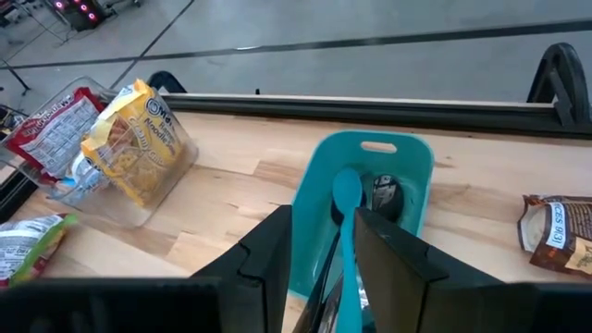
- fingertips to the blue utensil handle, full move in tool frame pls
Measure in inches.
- Right 0.9 in, then down 3.7 in, then forward 1.9 in.
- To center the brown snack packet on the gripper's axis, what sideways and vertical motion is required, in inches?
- Right 6.7 in, then down 2.0 in.
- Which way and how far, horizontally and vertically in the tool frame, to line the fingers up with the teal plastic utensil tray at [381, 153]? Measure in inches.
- Right 2.8 in, then down 1.3 in.
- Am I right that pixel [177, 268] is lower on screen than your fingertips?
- Yes.
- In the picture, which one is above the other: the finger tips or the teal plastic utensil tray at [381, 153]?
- The teal plastic utensil tray at [381, 153].
